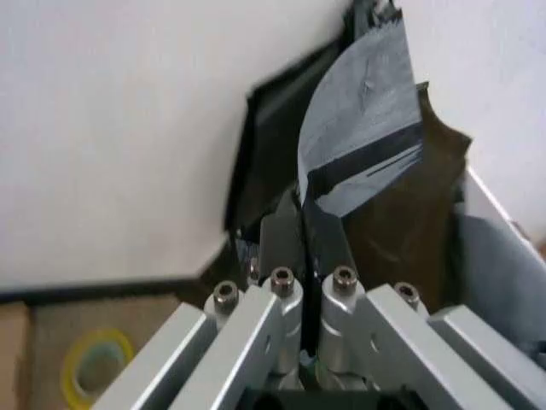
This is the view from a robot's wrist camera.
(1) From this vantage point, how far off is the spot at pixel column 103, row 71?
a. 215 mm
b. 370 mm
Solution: b.
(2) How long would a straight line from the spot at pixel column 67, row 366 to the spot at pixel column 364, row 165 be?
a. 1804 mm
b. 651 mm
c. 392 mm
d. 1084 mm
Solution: b.
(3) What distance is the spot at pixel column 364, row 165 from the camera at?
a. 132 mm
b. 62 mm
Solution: a.
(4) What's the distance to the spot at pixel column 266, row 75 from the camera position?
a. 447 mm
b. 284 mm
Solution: a.
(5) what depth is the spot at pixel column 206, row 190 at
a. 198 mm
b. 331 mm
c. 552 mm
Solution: c.
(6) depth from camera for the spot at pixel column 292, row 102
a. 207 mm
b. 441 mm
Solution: b.
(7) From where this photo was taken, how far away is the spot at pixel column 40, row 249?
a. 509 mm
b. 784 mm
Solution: a.
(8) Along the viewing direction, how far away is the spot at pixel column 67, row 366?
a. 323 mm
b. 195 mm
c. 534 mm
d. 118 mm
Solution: c.
